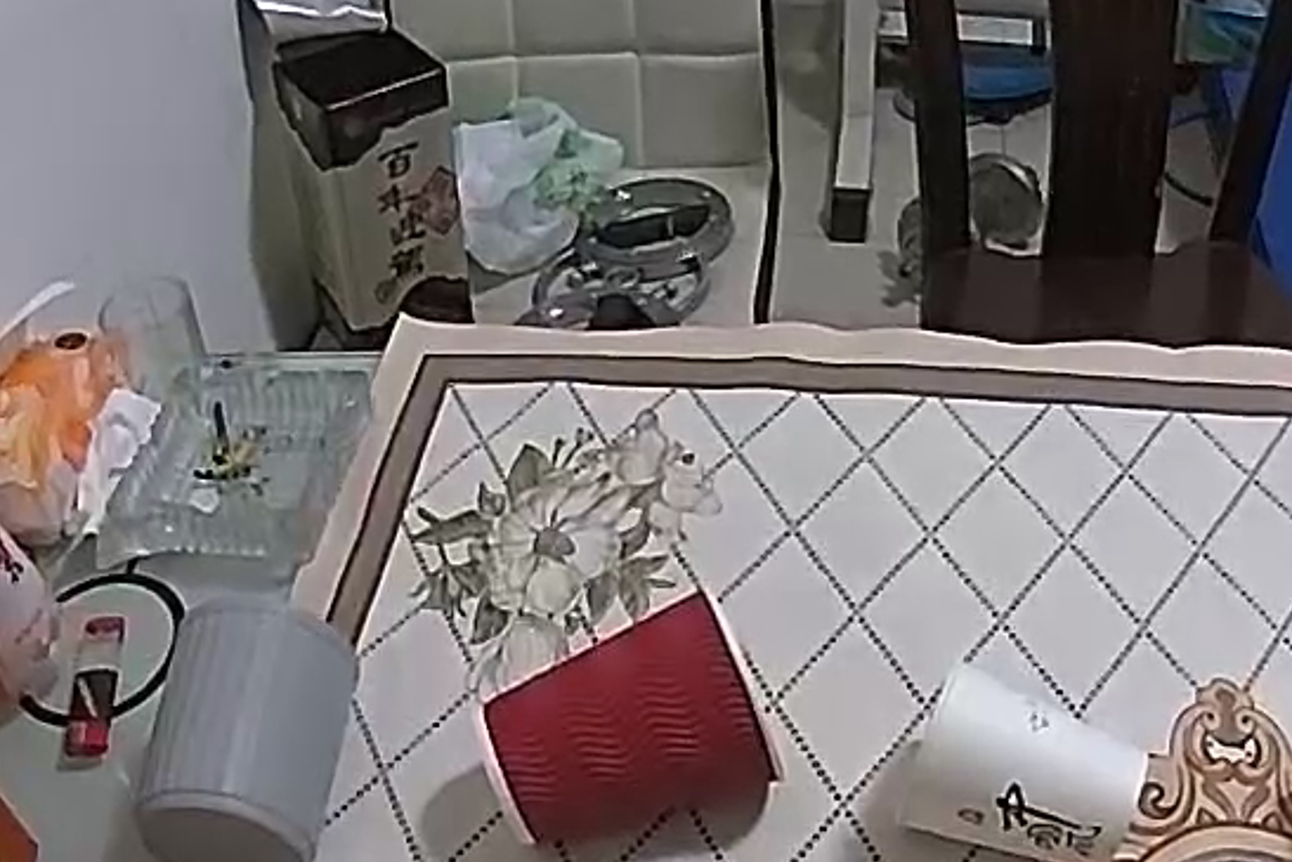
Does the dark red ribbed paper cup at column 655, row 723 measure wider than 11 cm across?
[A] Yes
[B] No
[B]
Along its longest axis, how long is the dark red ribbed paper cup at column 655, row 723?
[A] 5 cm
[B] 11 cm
[B]
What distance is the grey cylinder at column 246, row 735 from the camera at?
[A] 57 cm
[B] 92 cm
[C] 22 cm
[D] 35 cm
[A]
